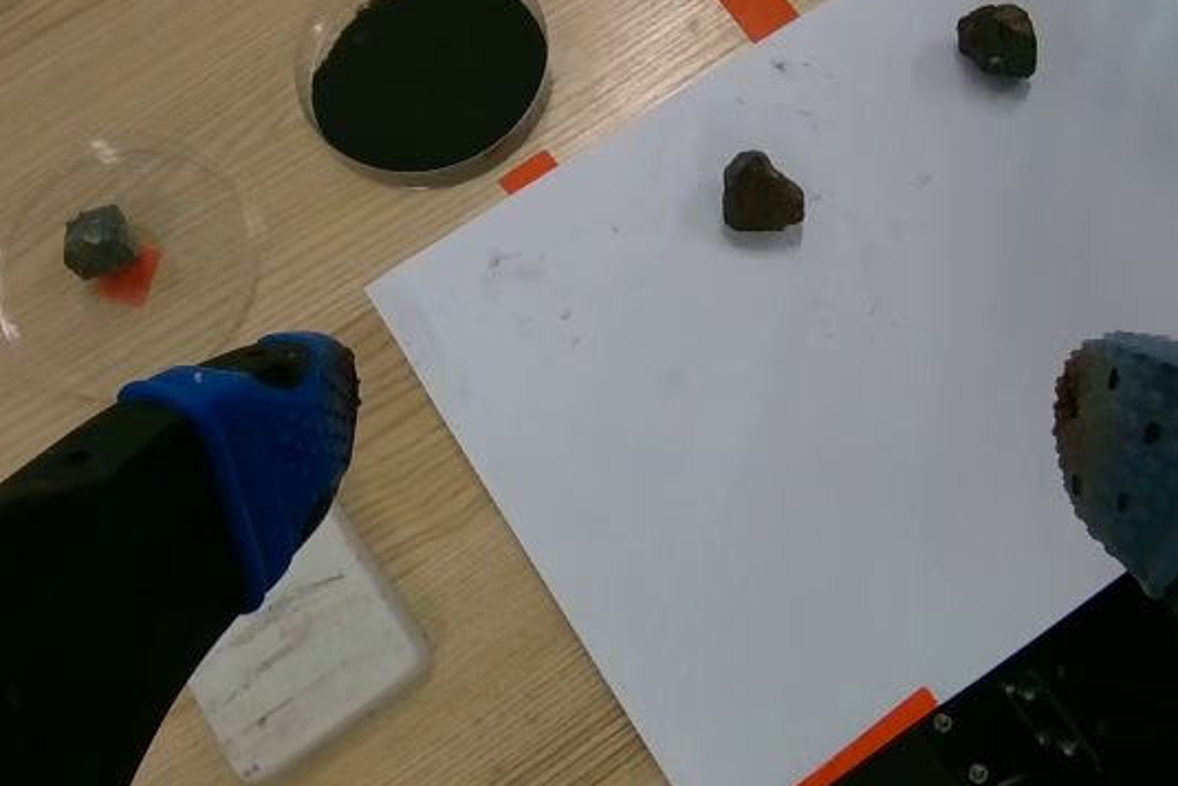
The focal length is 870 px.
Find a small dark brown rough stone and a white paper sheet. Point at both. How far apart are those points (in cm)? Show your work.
Small dark brown rough stone: at (760, 192), depth ≈ 27.3 cm
White paper sheet: at (848, 498), depth ≈ 26.7 cm
Difference across the image ≈ 9.9 cm
Depth difference = 27.3 - 26.7 = 0.6 cm
Distance = √(difference across the image² + depth difference²) = √(9.9² + 0.6²) = 9.9 cm
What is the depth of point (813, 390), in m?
0.276
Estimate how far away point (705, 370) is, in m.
0.278
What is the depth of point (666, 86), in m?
0.302
